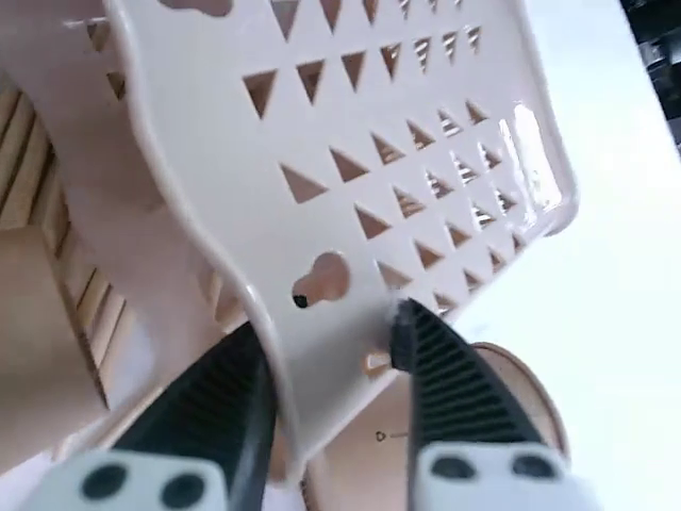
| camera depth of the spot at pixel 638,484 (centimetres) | 32.9 |
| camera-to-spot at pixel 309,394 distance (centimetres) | 11.6 |
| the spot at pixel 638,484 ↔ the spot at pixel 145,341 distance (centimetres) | 34.0 |
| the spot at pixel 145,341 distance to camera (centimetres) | 18.2 |
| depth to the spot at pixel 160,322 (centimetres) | 18.4 |
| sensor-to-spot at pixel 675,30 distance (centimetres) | 49.9 |
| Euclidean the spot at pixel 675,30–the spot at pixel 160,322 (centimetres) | 58.4 |
